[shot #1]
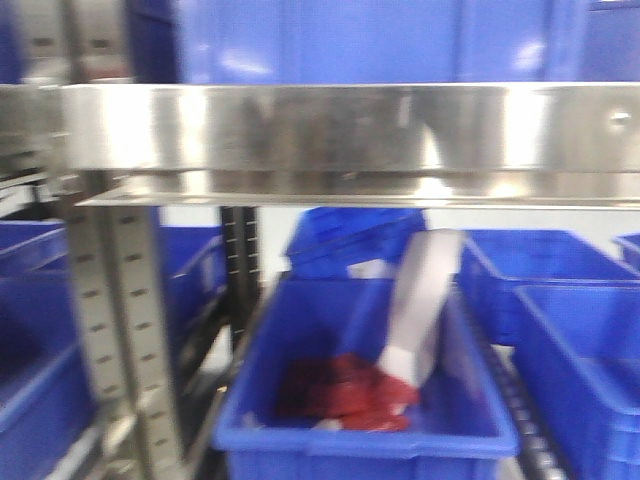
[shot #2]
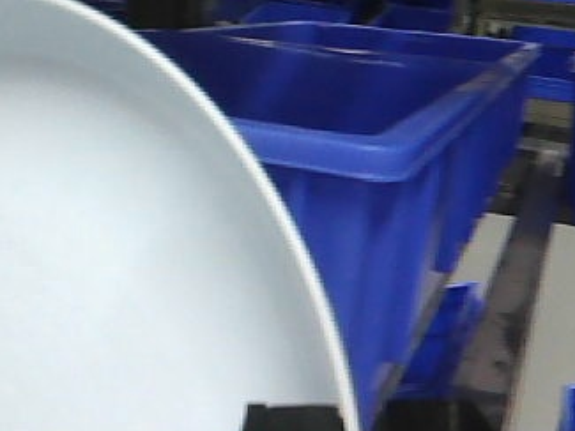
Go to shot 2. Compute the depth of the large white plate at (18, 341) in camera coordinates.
15.7cm

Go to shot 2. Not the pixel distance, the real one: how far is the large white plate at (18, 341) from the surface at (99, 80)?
4.9cm

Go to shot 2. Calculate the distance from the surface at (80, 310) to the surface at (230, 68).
74.9cm

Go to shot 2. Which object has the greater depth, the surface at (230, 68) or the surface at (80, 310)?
The surface at (230, 68)

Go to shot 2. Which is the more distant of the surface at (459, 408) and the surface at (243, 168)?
The surface at (243, 168)

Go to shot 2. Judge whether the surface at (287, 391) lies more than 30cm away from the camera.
No

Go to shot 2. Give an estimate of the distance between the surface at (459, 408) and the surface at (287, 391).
3.5cm

